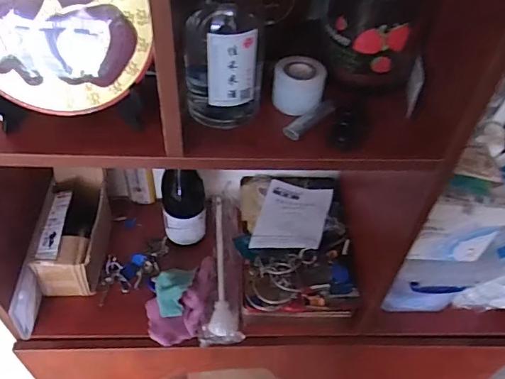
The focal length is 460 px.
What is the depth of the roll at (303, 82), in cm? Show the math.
Edge pixels: (298, 55), (298, 116)
True size parallel to the image plane ≈ 7.0 cm
Apparent size = 116 − 55 = 61 px
Depth = focal length × true size ÷ apparent size = 460 × 7.0 ÷ 61 = 52.8 cm
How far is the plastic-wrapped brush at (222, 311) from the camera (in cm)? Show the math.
Edge pixels: (214, 198), (238, 342)
True size parallel to the image plane ≈ 27.4 cm
Apparent size = √((238 − 214)² + (342 − 198)²) = 146 px
Depth = focal length × true size ÷ apparent size = 460 × 27.4 ÷ 146 = 86.3 cm
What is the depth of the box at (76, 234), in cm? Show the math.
Edge pixels: (91, 167), (58, 296)
True size parallel to the image plane ≈ 23.9 cm
Apparent size = √((91 − 58)² + (296 − 167)²) = 133 px
Depth = focal length × true size ÷ apparent size = 460 × 23.9 ÷ 133 = 82.7 cm
